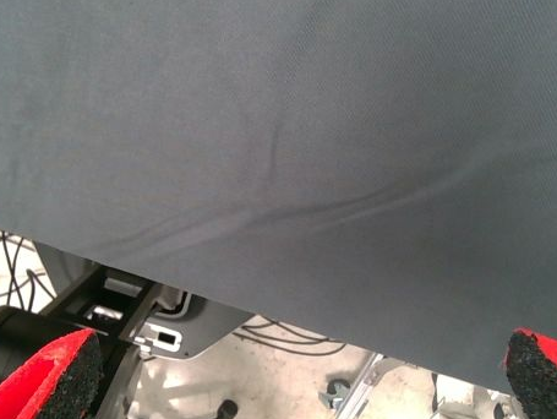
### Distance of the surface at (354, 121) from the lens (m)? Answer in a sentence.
The surface at (354, 121) has a depth from the camera of 0.204 m.

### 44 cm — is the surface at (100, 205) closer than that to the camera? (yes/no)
Yes.

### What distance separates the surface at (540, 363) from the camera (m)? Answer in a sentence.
The distance from the camera to the surface at (540, 363) is 0.089 m.

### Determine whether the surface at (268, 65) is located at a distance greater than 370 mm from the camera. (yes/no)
No.

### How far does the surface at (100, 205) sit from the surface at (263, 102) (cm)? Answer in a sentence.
distance from the surface at (263, 102) to the surface at (100, 205) is roughly 9.6 cm

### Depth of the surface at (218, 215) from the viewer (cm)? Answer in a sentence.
The surface at (218, 215) has a depth from the camera of 22.9 cm.

